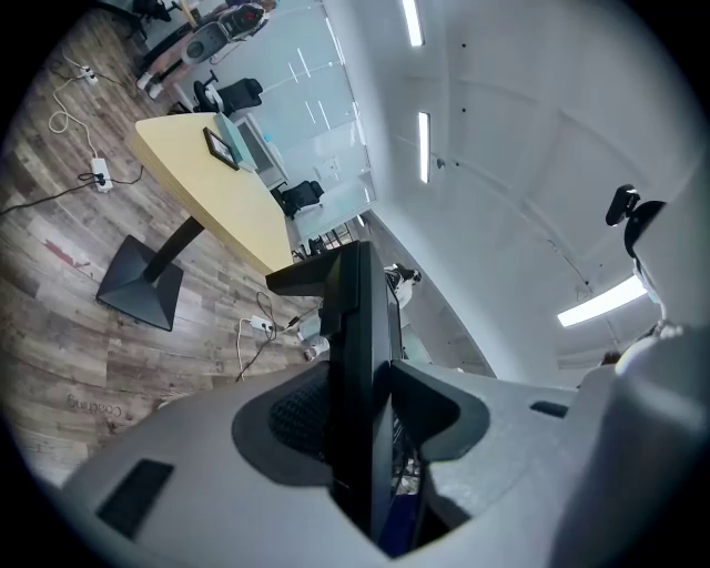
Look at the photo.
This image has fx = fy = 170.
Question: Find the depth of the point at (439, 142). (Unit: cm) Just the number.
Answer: 230.5

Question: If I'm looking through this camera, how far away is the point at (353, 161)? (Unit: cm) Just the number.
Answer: 299.5

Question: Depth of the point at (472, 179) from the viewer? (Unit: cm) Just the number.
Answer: 235.9

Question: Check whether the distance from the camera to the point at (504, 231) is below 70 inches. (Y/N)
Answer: N

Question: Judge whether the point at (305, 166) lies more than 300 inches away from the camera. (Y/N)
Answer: N

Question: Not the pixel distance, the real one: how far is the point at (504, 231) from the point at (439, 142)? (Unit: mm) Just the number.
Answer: 1941

